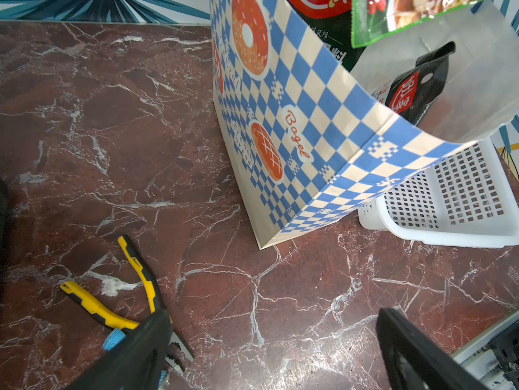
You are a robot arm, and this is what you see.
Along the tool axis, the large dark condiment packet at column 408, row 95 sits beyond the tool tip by 0.130 metres.
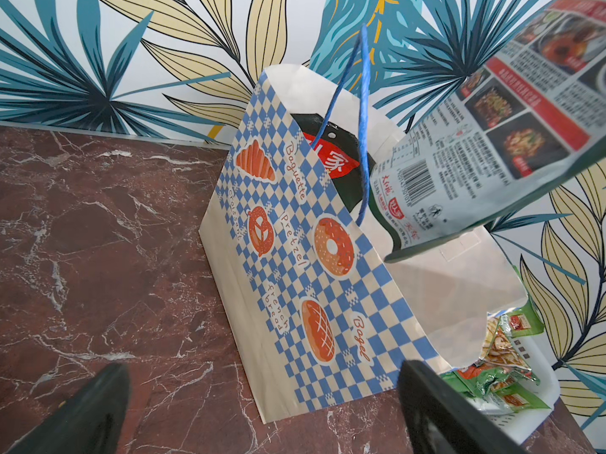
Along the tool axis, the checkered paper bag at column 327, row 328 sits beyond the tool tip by 0.113 metres.
